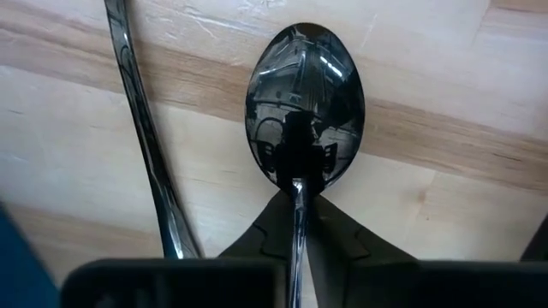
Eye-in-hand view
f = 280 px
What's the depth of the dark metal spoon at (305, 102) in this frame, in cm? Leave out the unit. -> 9
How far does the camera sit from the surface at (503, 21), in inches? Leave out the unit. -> 4
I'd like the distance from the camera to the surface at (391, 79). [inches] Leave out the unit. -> 4
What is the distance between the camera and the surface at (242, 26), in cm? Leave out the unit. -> 9
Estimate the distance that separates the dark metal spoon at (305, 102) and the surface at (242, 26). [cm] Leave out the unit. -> 3
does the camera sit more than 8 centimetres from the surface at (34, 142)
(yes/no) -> yes
